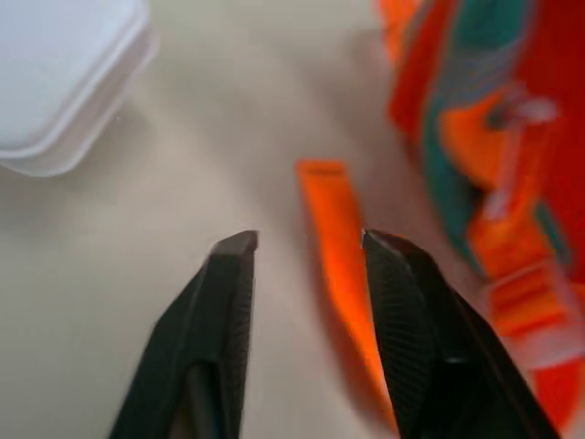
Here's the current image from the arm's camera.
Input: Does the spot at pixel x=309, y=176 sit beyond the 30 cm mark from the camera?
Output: No.
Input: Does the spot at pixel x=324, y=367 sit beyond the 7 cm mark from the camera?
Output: Yes.
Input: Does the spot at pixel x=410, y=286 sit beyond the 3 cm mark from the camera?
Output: Yes.
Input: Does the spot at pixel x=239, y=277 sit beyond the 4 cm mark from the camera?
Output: Yes.
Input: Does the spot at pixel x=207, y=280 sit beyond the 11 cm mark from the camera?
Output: No.
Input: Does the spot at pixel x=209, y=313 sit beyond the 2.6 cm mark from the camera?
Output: Yes.
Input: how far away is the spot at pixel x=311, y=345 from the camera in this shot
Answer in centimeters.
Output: 12.6
